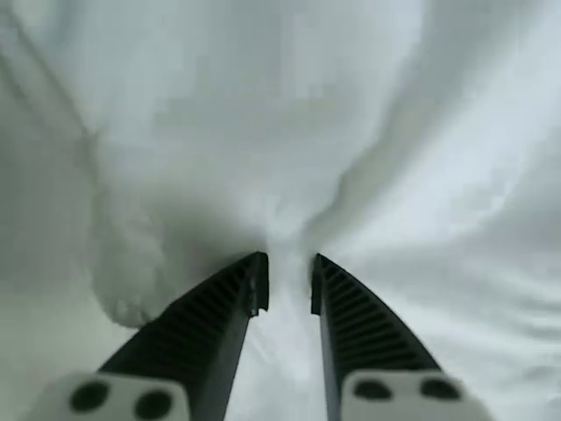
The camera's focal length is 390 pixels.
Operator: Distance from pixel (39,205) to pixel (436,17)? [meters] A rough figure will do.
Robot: 0.13
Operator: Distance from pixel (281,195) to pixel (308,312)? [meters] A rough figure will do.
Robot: 0.05
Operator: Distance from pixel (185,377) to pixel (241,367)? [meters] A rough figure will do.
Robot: 0.07
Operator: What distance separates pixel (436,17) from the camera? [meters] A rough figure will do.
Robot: 0.11
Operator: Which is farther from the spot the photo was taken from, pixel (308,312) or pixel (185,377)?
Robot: pixel (308,312)
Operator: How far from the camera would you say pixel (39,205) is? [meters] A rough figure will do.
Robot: 0.13
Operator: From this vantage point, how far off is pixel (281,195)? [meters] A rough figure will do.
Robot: 0.13
